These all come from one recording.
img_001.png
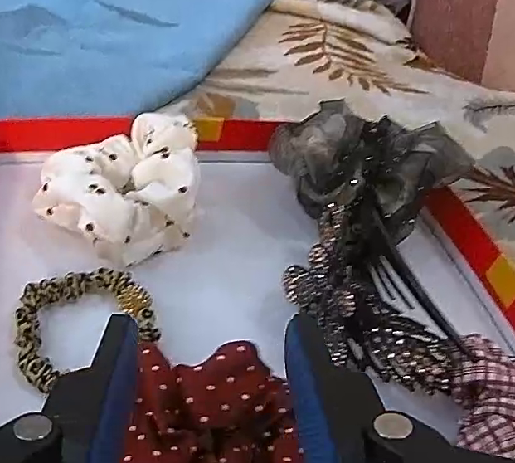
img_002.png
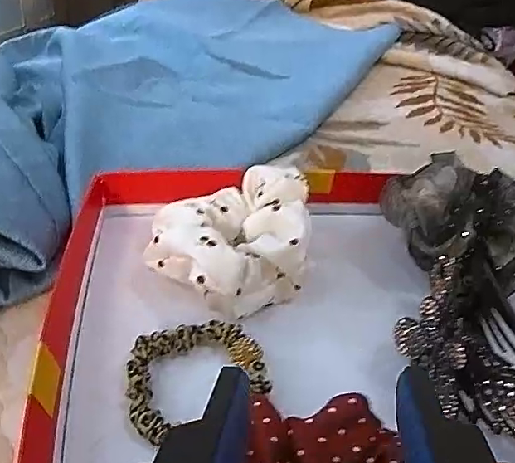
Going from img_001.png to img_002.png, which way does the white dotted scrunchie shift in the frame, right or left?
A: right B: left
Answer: A
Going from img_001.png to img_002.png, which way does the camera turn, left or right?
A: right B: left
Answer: B
